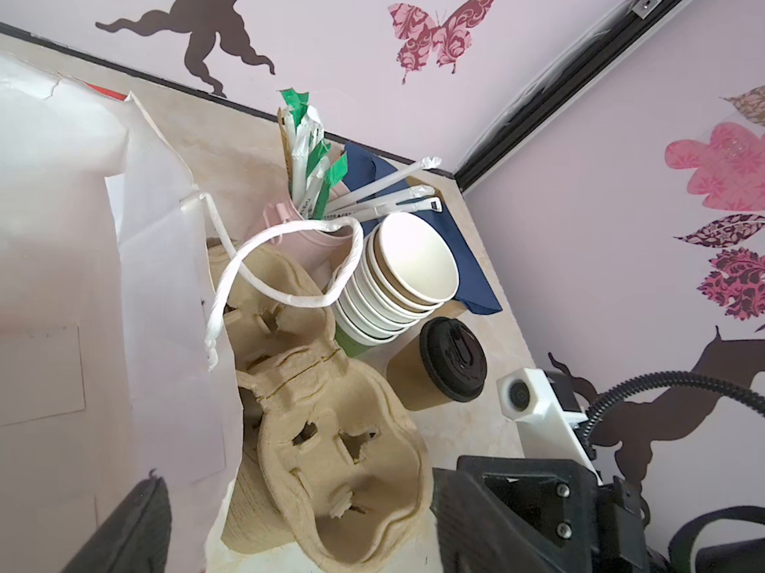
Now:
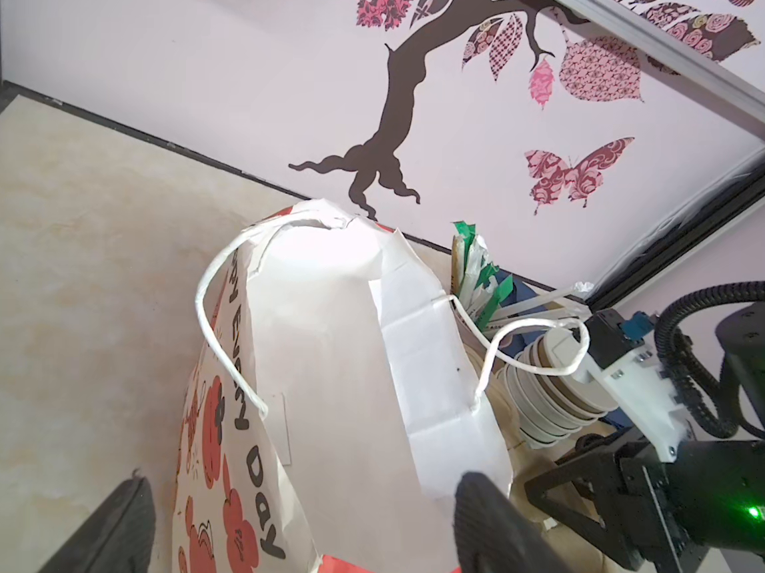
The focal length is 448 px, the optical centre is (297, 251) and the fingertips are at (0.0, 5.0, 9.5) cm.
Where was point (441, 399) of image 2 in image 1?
[178, 347]
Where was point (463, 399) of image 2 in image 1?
[202, 346]
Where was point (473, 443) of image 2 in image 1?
[203, 414]
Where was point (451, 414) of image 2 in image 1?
[186, 370]
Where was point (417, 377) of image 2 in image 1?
[152, 316]
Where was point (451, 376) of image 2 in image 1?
[192, 313]
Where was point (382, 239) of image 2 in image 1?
[123, 116]
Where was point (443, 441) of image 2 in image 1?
[170, 413]
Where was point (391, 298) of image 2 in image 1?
[134, 201]
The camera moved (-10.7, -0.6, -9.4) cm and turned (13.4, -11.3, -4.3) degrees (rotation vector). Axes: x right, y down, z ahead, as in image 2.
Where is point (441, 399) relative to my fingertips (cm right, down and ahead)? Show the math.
In image 1: (178, 347)
Lens distortion: small
With the camera's turn undone = (178, 347) rotated by (-13.4, 11.3, 4.3) degrees = (253, 453)
Parallax in x = 253 − 441 = -188 px
Pixels from centre = 253 − 297 = -44 px
Depth = (focal length × move right − pixels from centre × move ahead) ÷ parallax = (448 × (-10.7) − (-44) × (-9.4)) ÷ (-188) = (-4793.6 − 413.6) ÷ (-188) = -5207.2 ÷ (-188) = 27.7 cm
Right of the camera ≈ 8.9 cm
Down from the camera ≈ 8.6 cm
From the fingertips = (right, down, depth) − fingertips = (8.9, 8.6, 27.7) − (0.0, 5.0, 9.5) = (8.9, 3.6, 18.2) cm
Would closing now pinch that exact spot? no
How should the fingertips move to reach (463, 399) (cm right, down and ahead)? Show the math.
In image 1: (202, 346)
Lens distortion: small
With the camera's turn undone = (202, 346) rotated by (-13.4, 11.3, 4.3) degrees = (277, 455)
Parallax in x = 277 − 463 = -186 px
Pixels from centre = 277 − 297 = -20 px
Depth = (focal length × move right − pixels from centre × move ahead) ÷ parallax = (448 × (-10.7) − (-20) × (-9.4)) ÷ (-186) = (-4793.6 − 188) ÷ (-186) = -4981.6 ÷ (-186) = 26.8 cm
Right of the camera ≈ 9.9 cm
Down from the camera ≈ 8.3 cm
From the fingertips = (right, down, depth) − fingertips = (9.9, 8.3, 26.8) − (0.0, 5.0, 9.5) = (9.9, 3.3, 17.3) cm
Would closing now pinch that exact spot? no
